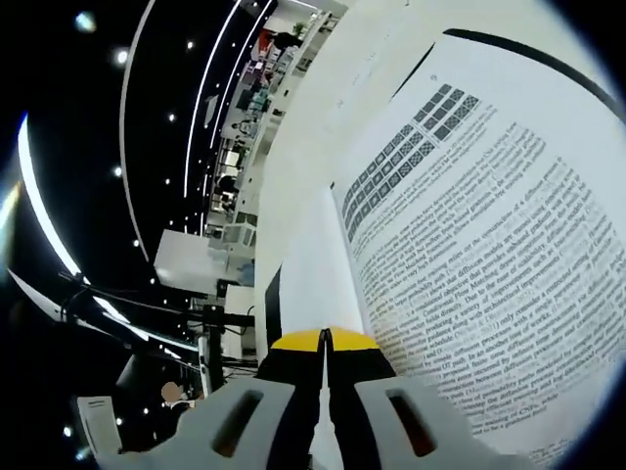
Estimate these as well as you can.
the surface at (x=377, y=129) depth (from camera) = 6 inches
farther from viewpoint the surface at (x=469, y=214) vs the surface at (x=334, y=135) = the surface at (x=334, y=135)
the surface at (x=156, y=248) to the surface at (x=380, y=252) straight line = 204 inches
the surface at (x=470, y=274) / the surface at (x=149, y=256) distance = 200 inches
